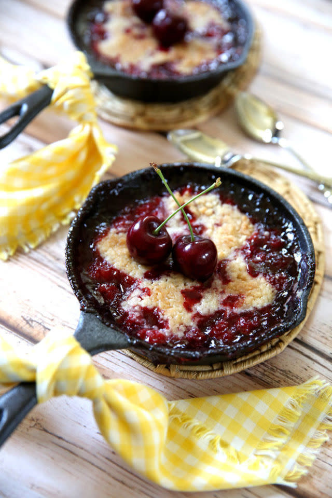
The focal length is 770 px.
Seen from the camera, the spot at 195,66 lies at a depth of 25.6 in.
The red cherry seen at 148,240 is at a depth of 19.2 in.
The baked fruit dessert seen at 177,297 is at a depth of 19.5 in.
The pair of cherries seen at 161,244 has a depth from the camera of 19.3 in.
